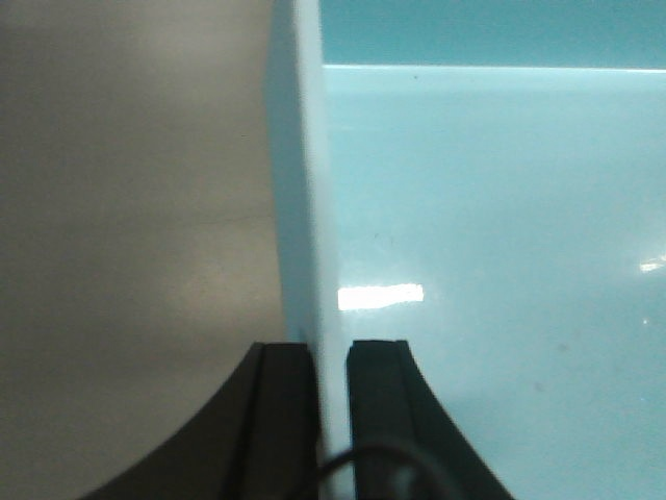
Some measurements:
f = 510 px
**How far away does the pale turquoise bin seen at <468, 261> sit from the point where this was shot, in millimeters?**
206 millimeters

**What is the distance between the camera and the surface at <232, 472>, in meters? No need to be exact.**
0.07 meters

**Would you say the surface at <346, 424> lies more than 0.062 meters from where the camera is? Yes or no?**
Yes

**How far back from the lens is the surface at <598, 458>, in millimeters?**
200 millimeters

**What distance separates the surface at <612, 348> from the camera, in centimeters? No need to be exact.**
21 centimeters

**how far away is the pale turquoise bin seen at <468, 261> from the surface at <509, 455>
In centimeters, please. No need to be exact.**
8 centimeters

